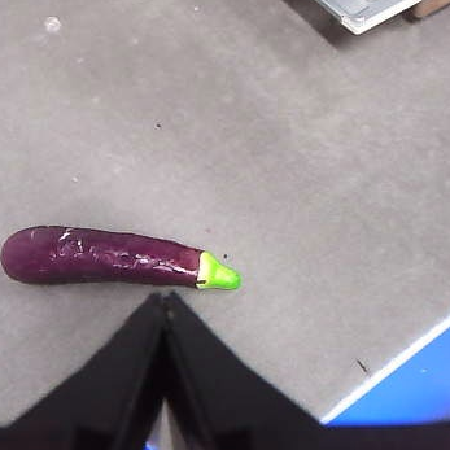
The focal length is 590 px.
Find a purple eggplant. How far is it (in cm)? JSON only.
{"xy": [114, 260], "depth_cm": 39.8}
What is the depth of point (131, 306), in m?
0.419
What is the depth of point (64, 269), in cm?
40.4
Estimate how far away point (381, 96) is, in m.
0.481
